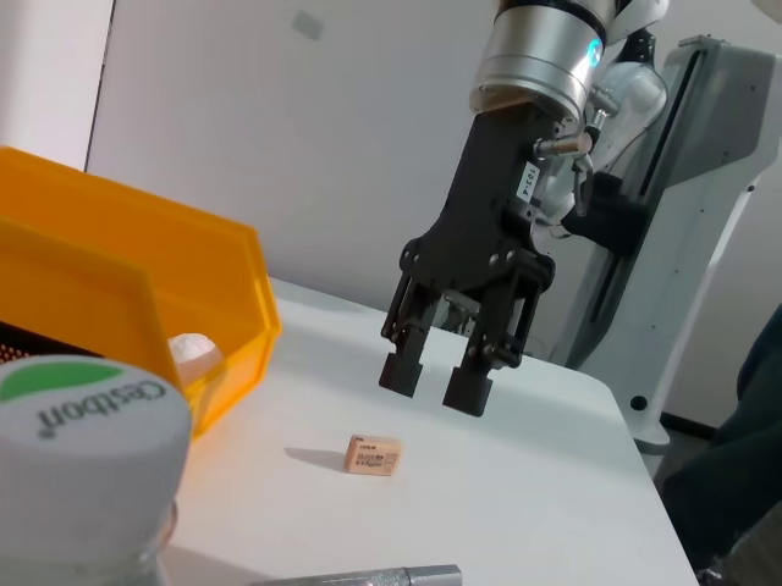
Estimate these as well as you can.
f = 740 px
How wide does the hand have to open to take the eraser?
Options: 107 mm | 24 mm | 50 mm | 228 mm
24 mm
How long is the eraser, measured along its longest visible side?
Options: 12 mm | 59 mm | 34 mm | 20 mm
34 mm
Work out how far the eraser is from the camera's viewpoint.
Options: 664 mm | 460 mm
460 mm
